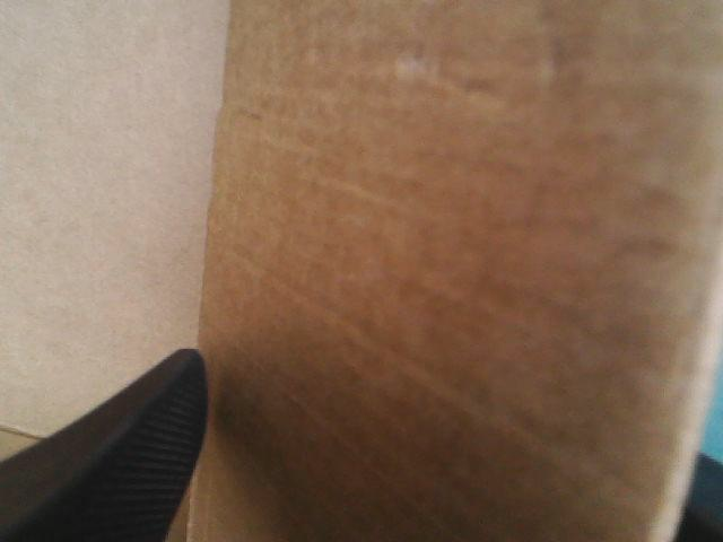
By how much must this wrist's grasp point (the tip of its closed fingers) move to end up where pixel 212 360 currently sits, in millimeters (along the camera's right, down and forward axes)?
(-40, -2, 24)

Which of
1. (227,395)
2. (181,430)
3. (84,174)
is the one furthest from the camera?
(84,174)

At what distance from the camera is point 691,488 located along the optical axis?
73mm

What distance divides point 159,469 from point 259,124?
2.81 inches

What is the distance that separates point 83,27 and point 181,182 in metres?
0.052

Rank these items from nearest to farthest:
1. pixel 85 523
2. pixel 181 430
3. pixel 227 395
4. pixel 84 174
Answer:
pixel 85 523 < pixel 181 430 < pixel 227 395 < pixel 84 174

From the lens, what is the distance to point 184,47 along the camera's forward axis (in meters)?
0.158

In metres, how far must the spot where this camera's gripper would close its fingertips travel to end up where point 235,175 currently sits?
0.061

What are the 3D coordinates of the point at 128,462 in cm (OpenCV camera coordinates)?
(-3.5, 3.3, 8.6)

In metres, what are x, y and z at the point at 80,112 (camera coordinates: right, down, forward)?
(-0.083, -0.039, 0.167)

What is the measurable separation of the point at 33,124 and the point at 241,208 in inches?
3.32

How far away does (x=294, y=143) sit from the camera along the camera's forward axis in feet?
0.349

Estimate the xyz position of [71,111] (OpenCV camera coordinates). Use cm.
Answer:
(-8.6, -4.0, 16.8)

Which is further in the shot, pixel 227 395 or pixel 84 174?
pixel 84 174

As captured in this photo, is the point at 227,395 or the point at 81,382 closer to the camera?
the point at 227,395

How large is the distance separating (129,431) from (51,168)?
0.384 ft

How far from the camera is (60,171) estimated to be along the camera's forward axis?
0.565ft

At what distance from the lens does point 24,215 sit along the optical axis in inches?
7.00

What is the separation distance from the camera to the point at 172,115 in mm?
163

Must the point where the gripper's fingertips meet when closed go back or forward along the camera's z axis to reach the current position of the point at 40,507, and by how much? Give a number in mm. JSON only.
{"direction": "back", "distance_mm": 58}

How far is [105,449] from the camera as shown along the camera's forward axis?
3.13 inches

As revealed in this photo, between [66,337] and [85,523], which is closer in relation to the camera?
[85,523]

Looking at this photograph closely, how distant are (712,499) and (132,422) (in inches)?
3.19

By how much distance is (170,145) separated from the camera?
164 millimetres

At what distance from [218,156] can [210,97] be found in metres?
0.019

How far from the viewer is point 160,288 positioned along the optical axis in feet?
0.572
